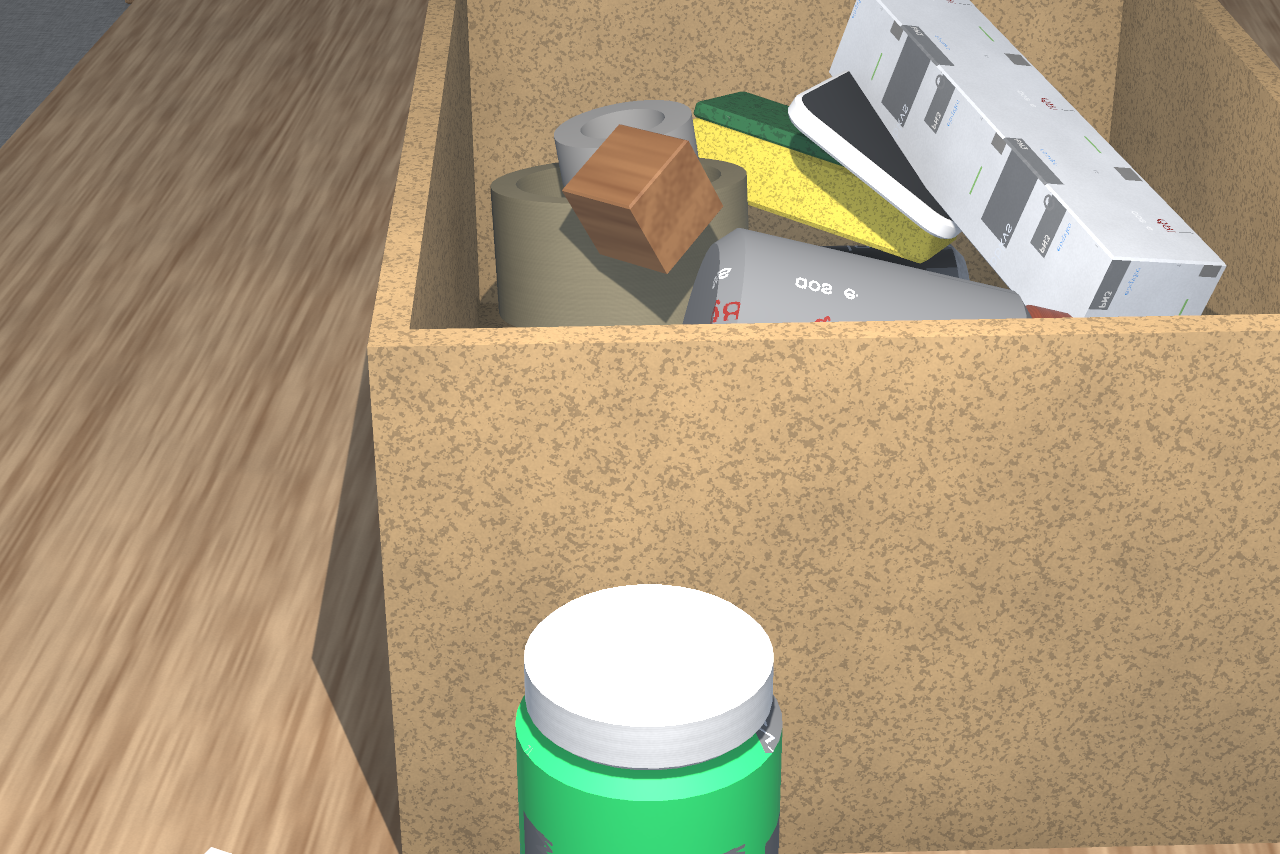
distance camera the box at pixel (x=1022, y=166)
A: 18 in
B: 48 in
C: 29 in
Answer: C
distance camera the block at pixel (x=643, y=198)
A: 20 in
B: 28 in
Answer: B
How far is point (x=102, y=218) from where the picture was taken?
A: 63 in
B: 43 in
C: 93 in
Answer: B
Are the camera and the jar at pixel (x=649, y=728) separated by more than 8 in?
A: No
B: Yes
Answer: B
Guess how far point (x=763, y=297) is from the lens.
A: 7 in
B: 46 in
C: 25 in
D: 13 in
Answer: C
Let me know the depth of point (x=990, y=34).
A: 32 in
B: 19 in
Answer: A
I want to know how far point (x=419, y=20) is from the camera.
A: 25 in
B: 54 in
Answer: B
